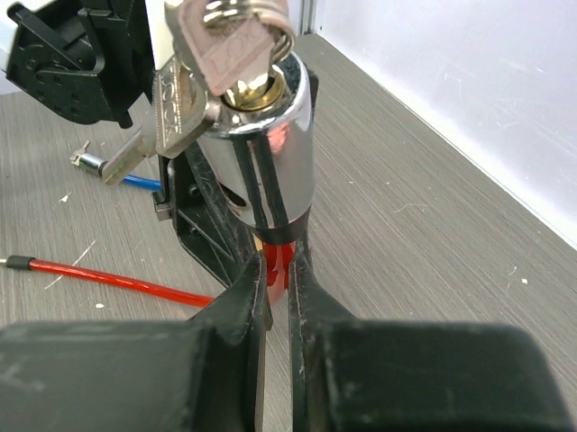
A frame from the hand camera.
nearer of the spot at (38, 30) and the spot at (302, 147): the spot at (302, 147)
nearer of the spot at (337, 88) and the spot at (421, 238): the spot at (421, 238)
nearer of the spot at (516, 79) and the spot at (246, 162): the spot at (246, 162)
camera range to the spot at (375, 252): 46cm
Euclidean the spot at (337, 88)–the spot at (38, 30): 58cm
